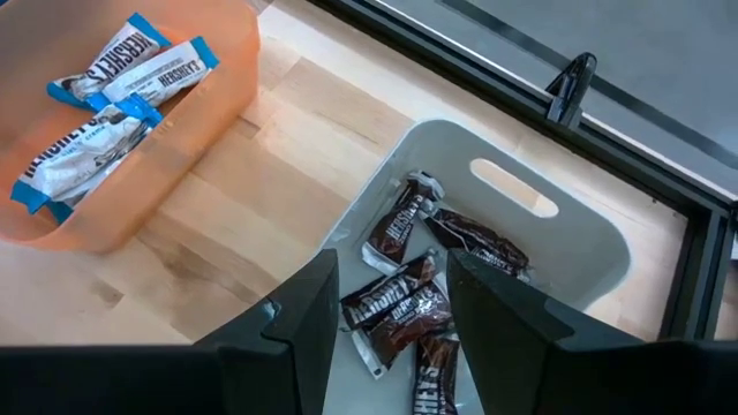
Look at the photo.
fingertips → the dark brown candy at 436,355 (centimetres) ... 14.3
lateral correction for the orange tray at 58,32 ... left
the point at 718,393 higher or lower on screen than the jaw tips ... lower
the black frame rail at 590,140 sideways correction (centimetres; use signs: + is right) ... 16.4
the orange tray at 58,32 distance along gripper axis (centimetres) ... 17.4
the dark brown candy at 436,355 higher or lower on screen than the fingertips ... lower
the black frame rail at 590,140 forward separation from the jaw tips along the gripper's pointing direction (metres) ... 0.194
